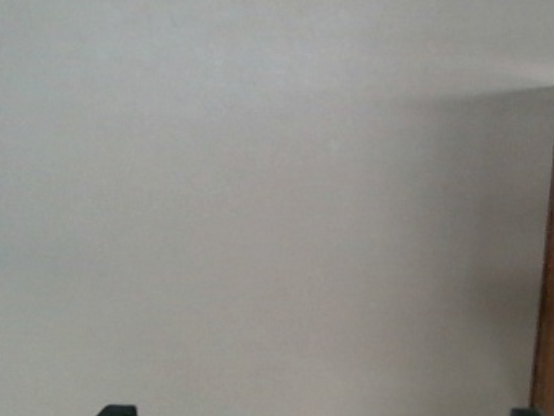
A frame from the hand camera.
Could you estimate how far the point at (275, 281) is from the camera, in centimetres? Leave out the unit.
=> 66.7
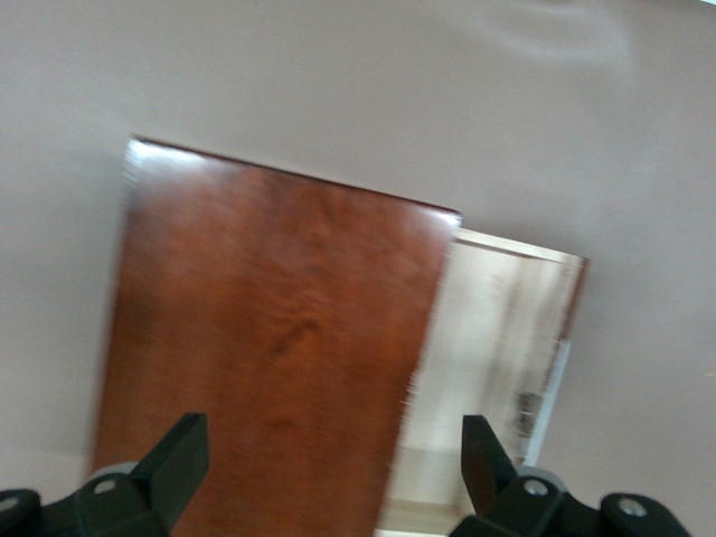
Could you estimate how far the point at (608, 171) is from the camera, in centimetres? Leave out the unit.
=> 58.6
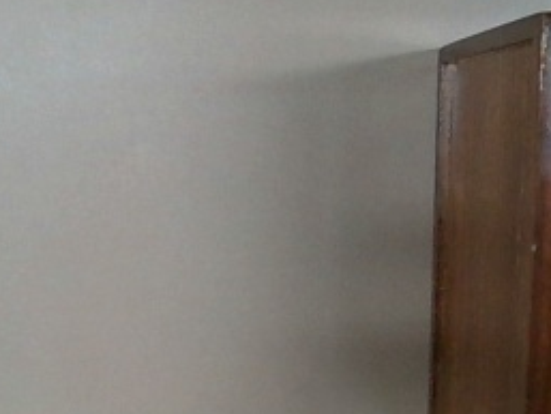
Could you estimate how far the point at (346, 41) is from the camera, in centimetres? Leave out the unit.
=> 61.3
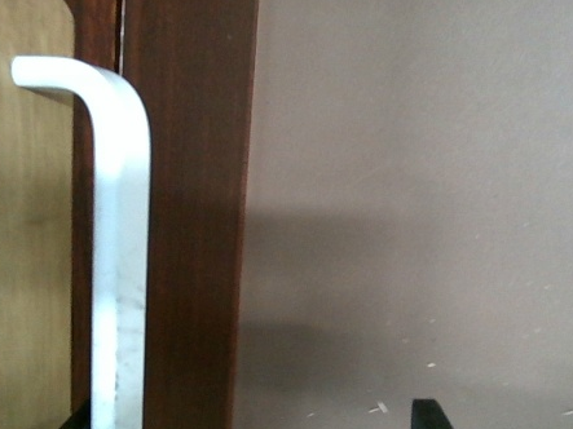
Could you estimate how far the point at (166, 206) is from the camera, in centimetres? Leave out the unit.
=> 19.9
